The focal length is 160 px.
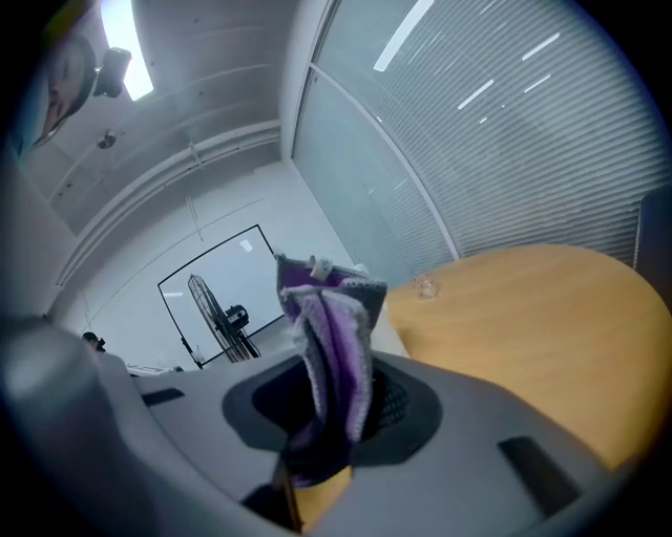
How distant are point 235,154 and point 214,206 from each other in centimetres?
88.1

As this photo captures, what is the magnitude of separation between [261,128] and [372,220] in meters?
1.705

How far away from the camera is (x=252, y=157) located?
182.5 cm

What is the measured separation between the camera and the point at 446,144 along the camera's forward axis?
0.501 m

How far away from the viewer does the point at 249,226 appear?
66.48 inches

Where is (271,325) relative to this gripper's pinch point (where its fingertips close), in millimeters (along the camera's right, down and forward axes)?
(-655, 541, 1376)

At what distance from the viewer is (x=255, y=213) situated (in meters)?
1.729

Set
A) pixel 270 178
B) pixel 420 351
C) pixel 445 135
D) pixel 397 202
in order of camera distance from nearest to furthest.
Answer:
pixel 420 351, pixel 445 135, pixel 397 202, pixel 270 178

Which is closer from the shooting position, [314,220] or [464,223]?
[464,223]

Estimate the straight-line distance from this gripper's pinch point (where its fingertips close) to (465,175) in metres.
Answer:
0.826

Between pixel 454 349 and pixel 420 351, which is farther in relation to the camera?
pixel 420 351

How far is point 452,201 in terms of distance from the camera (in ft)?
2.071

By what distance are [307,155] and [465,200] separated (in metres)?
1.505

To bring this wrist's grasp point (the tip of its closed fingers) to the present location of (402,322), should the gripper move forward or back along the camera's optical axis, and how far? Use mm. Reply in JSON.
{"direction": "forward", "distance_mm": 403}

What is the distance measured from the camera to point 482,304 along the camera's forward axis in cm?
34.6

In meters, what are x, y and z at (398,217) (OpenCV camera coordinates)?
(0.397, -0.319, 0.959)

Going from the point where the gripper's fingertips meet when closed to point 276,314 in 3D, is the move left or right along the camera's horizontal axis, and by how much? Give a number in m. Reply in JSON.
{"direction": "left", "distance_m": 0.557}

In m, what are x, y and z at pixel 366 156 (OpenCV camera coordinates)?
(0.194, -0.714, 0.893)

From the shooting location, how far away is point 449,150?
50.6 cm

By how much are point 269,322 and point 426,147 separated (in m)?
1.703

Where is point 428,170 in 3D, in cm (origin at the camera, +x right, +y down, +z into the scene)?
(45.0, -47.4, 64.1)

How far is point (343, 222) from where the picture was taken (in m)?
1.536

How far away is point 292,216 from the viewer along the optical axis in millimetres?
1836

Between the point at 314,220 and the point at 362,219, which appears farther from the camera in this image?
the point at 314,220

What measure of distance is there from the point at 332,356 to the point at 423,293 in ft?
1.915

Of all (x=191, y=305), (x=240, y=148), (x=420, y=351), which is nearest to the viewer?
(x=420, y=351)

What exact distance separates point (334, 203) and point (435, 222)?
1002 mm
